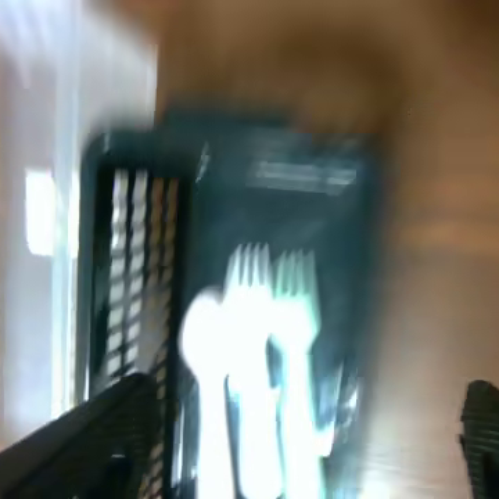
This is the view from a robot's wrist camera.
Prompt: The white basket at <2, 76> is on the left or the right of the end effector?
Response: Left.

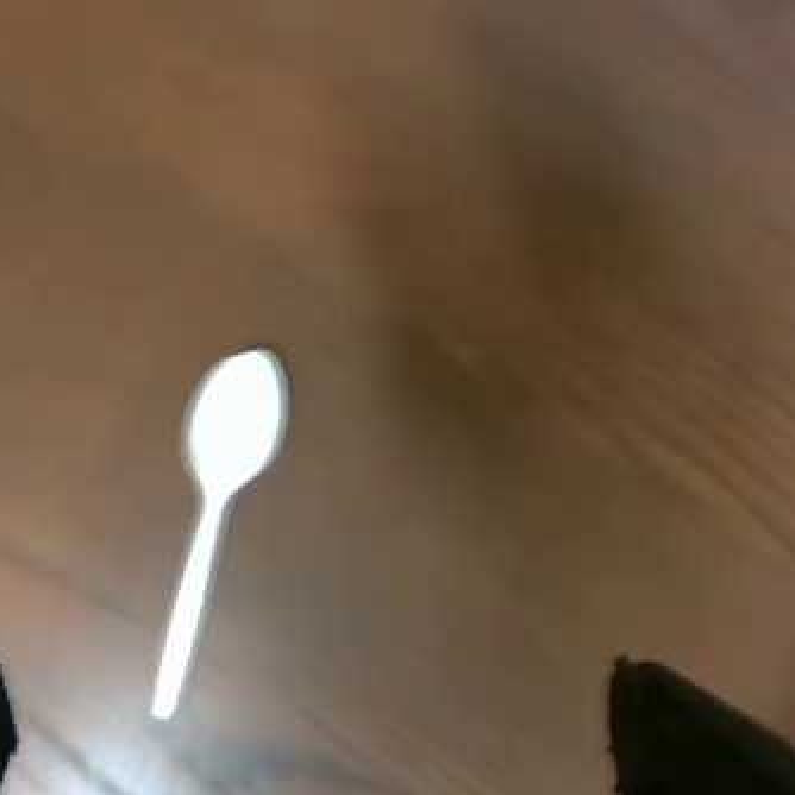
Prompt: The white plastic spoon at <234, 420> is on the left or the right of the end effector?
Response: Left.

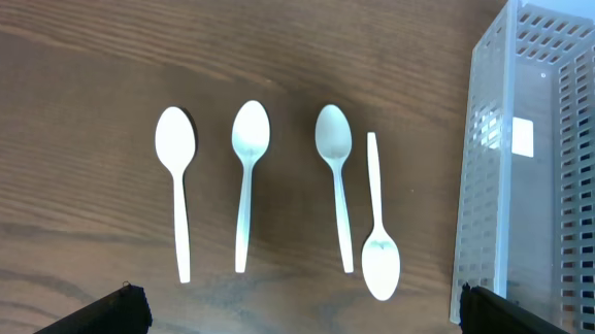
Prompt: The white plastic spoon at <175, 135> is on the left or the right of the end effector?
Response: Left.

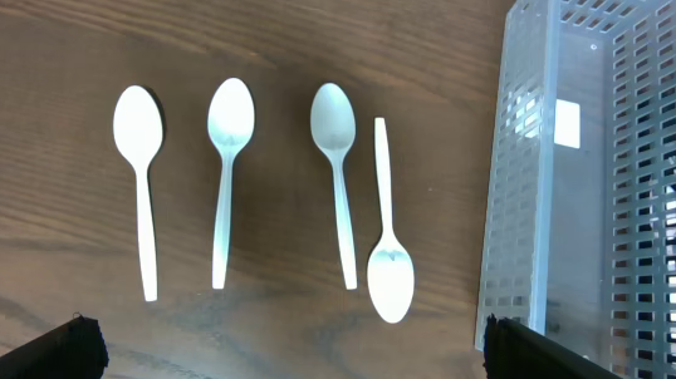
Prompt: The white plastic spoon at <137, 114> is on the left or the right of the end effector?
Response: Left.

